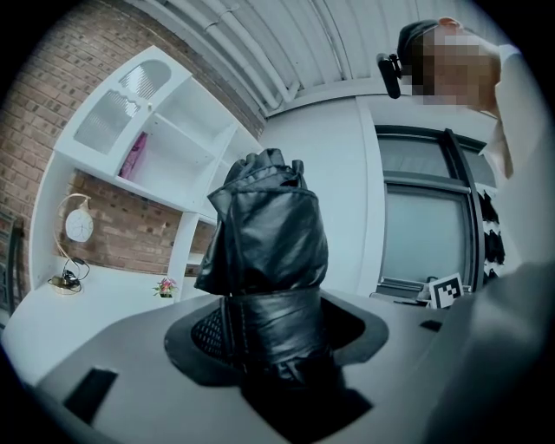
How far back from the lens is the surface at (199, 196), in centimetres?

59.8 centimetres

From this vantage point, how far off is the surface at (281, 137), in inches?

42.9 inches

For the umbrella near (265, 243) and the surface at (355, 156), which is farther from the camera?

The surface at (355, 156)

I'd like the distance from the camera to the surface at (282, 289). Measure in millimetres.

77 millimetres

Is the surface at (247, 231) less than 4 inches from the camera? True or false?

True

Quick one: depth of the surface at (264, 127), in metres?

1.273 metres

